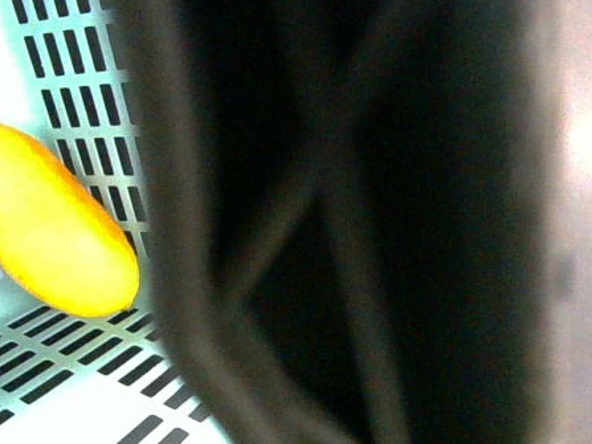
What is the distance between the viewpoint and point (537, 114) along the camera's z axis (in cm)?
7.4

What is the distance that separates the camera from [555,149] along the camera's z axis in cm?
7.5

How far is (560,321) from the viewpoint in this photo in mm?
84

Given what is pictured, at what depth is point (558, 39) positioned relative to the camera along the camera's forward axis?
0.233 feet

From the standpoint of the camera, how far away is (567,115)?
0.246 ft

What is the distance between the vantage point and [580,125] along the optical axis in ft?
0.253

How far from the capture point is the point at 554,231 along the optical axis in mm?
79

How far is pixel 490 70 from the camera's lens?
0.250ft
